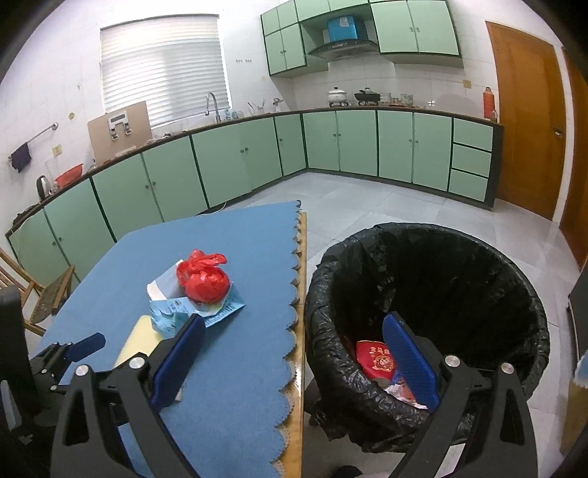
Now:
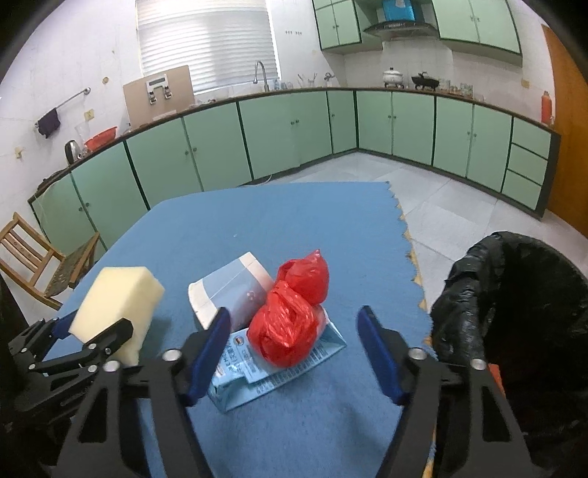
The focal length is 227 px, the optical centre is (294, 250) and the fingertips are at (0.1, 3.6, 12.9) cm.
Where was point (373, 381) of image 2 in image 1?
[252, 331]
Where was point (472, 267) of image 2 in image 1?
[333, 252]
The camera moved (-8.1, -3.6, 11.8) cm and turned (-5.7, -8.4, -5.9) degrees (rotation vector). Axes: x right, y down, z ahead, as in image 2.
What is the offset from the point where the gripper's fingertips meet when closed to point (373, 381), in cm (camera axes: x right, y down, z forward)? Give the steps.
In image 1: (252, 331)
Lens distortion: too large to triangulate
Depth by eye ≈ 14.2 cm
Right of the camera ≈ 5.9 cm
Down from the camera ≈ 9.8 cm
Offset = (right, down, depth) - fingertips = (5.9, 9.8, 14.2) - (0.1, 3.6, 12.9) = (5.8, 6.2, 1.3) cm
Between the fingers? no
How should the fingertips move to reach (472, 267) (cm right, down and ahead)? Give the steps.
In image 1: (333, 252)
Lens distortion: too large to triangulate
Depth by eye ≈ 17.3 cm
Right of the camera ≈ 17.7 cm
Down from the camera ≈ 1.7 cm
Offset = (right, down, depth) - fingertips = (17.7, 1.7, 17.3) - (0.1, 3.6, 12.9) = (17.6, -1.9, 4.4) cm
Between the fingers? no
